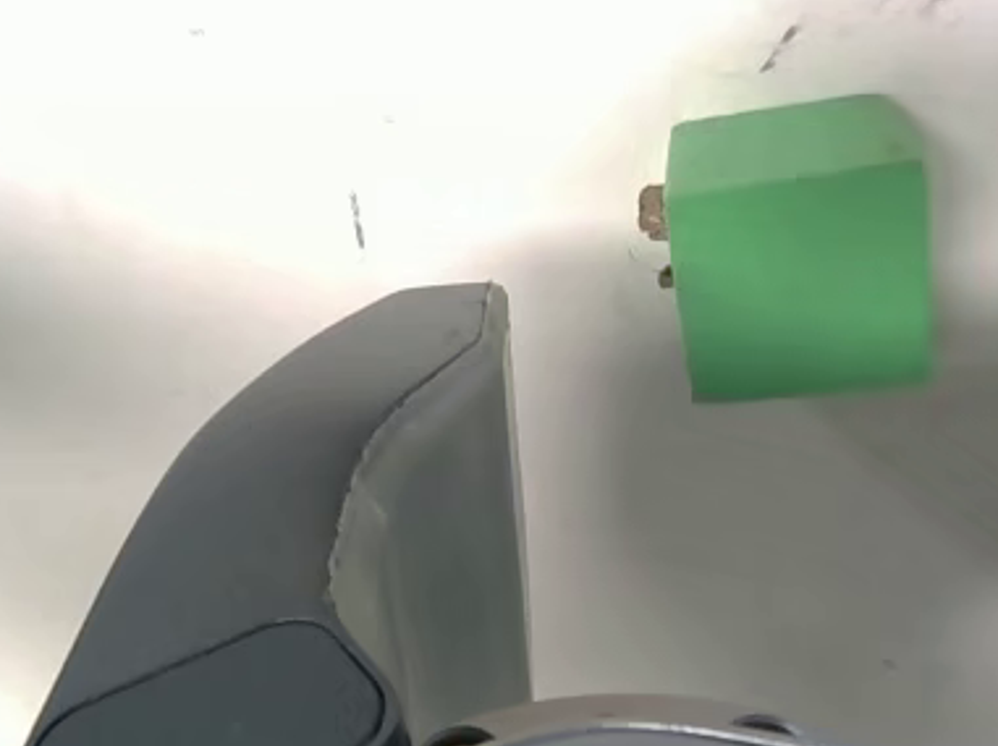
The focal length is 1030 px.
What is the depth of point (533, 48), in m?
0.193
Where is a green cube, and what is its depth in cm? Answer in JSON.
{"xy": [797, 205], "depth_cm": 15.9}
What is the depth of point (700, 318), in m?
0.170
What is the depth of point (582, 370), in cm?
22.6
